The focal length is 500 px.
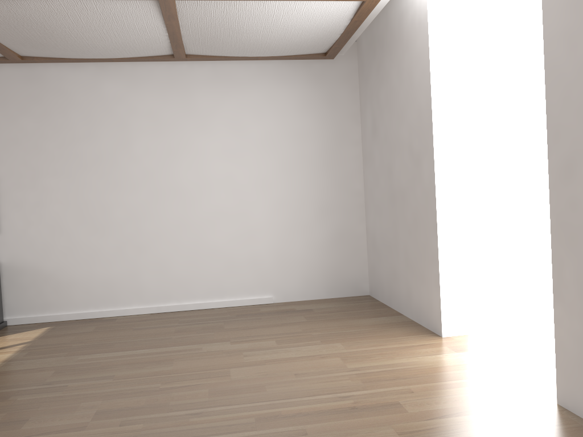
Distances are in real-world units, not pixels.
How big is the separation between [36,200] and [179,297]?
5.28ft

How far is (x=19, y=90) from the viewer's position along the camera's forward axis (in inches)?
184

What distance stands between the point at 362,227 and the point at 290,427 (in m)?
3.14

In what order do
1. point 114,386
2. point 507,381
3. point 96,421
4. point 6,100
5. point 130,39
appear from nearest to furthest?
point 96,421, point 507,381, point 114,386, point 130,39, point 6,100

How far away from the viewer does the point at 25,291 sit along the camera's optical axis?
472 cm

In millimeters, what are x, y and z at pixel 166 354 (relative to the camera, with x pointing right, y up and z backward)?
(-862, -937, -3484)

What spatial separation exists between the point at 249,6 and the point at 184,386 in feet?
8.21

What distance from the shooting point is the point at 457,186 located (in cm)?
352

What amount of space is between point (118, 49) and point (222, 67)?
108 centimetres

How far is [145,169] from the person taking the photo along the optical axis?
485 cm

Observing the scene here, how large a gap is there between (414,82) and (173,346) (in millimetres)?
2626

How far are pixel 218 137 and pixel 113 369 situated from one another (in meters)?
2.50

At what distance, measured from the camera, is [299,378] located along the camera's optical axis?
2870 mm

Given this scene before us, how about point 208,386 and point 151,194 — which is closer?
point 208,386

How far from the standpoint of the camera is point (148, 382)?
2939 mm

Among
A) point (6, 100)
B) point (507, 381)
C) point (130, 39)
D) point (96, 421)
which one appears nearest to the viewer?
point (96, 421)

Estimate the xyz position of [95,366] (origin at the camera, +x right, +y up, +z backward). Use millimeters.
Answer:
(-1282, -966, -3300)

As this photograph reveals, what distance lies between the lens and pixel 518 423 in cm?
216

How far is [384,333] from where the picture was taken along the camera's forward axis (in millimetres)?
3719

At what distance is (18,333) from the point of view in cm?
436

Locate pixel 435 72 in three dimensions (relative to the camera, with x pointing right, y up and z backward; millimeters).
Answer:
(994, 1006, -3477)

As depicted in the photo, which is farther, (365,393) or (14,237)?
(14,237)

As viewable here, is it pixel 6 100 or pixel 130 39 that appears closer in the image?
pixel 130 39
